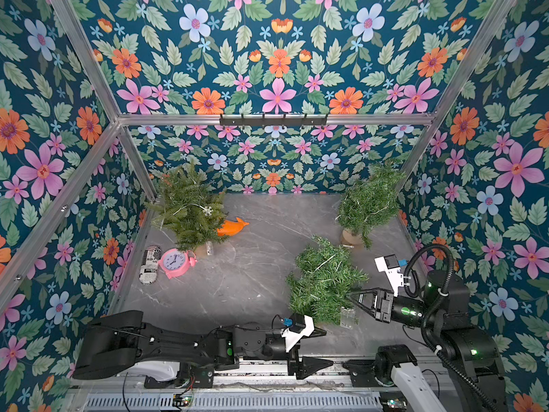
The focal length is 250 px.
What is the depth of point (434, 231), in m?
0.99
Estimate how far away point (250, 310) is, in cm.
88.1
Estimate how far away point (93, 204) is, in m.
0.86
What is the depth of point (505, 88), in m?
0.70
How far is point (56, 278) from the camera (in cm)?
70.3
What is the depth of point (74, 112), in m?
0.76
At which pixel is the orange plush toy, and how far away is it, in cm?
(229, 227), 106.0 cm
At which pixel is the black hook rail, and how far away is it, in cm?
(223, 121), 93.4 cm
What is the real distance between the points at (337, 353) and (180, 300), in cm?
55.8
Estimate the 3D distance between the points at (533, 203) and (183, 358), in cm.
90.6
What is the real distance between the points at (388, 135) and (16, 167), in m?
1.19
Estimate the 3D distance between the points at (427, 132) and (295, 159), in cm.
51.7
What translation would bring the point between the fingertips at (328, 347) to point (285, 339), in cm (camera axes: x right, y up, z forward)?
-10.5, 2.9, -2.0
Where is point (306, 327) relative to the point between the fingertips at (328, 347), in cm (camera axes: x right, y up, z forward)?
-6.6, 7.8, -7.0
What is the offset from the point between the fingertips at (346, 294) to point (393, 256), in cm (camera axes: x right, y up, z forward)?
9.3, 9.8, -3.7
